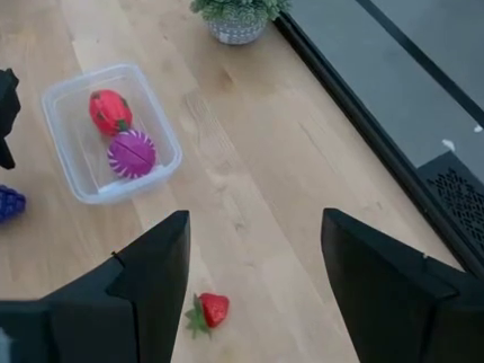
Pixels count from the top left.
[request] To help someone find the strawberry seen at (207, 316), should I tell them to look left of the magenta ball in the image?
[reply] No
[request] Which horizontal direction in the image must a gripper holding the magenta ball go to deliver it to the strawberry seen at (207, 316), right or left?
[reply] Right
